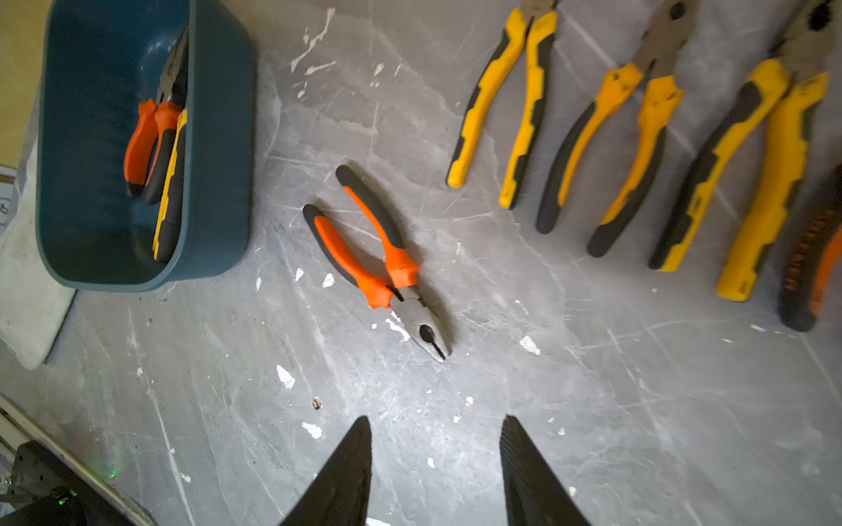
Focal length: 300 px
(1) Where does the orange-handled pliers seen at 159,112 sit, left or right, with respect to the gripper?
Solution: left
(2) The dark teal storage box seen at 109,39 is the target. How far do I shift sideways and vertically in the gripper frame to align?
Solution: left by 288 mm; up by 138 mm
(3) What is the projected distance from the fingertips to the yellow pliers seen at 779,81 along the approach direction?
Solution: approx. 129 mm
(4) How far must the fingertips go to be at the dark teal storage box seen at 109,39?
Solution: approx. 409 mm
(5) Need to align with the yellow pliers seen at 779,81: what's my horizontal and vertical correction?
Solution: right by 194 mm; up by 100 mm
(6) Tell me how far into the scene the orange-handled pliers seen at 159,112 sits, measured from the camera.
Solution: approx. 265 mm
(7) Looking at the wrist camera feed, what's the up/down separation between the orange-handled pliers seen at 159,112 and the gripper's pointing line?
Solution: up by 83 mm
